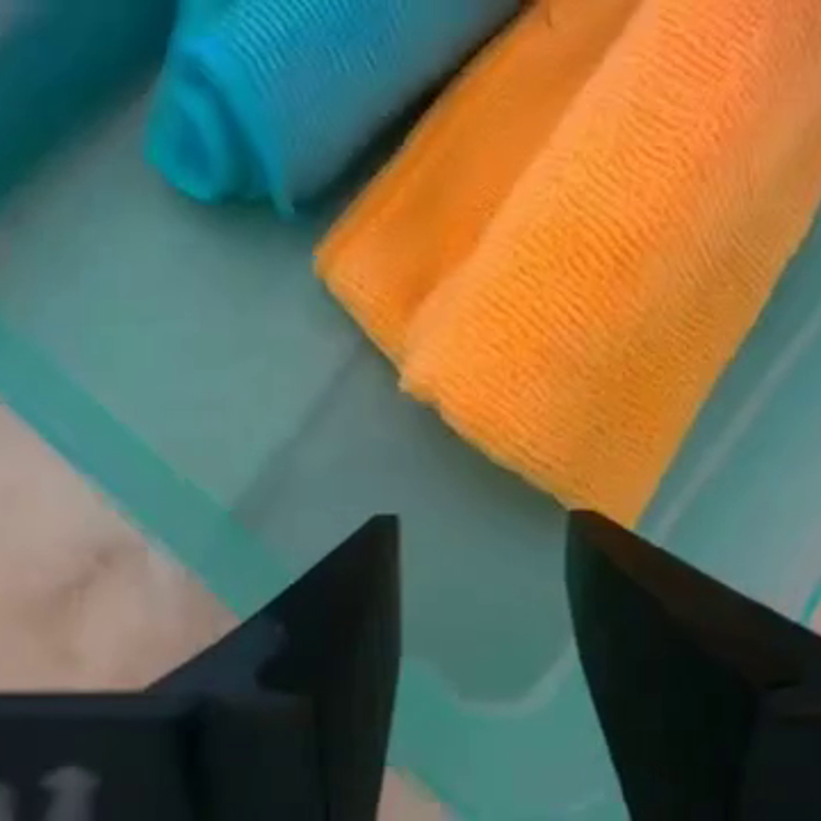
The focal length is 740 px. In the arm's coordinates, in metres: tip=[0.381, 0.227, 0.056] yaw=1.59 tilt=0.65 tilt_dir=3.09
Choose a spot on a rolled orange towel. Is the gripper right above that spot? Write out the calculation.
Rolled orange towel: at (632, 272)
Where the gripper would land: (441, 581)
Error right in the picture ≈ 0.034 m
Error up in the picture ≈ 0.056 m
Picture right, in the arm's axes = (cos(yaw), sin(yaw)) = (cos(1.59), sin(1.59)) = (-0.019, 1.000)
Picture up, in the arm's axes = (-sin(yaw), cos(yaw)) = (-1.000, -0.019)
Move = error right * picture right + error up * picture up = 0.034 * (-0.019, 1.000) + 0.056 * (-1.000, -0.019) = (-0.057, 0.033) m
New position = tip + move = (0.381, 0.227) + (-0.057, 0.033) = (0.324, 0.260) m
Distance to move = sqrt((-0.057)^2 + 0.033^2) = 0.066 m
Lined up (within 0.02 m)? 0.066 >= 0.02, so no
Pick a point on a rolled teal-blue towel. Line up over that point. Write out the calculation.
Rolled teal-blue towel: at (290, 92)
Where the gripper would land: (441, 581)
Error right in the picture ≈ -0.034 m
Error up in the picture ≈ 0.097 m
Picture right, in the arm's axes = (cos(yaw), sin(yaw)) = (cos(1.59), sin(1.59)) = (-0.019, 1.000)
Picture up, in the arm's axes = (-sin(yaw), cos(yaw)) = (-1.000, -0.019)
Move = error right * picture right + error up * picture up = -0.034 * (-0.019, 1.000) + 0.097 * (-1.000, -0.019) = (-0.096, -0.036) m
New position = tip + move = (0.381, 0.227) + (-0.096, -0.036) = (0.285, 0.191) m
Distance to move = sqrt((-0.096)^2 + (-0.036)^2) = 0.103 m
Lined up to begin with (within 0.02 m)? 0.103 >= 0.02, so no
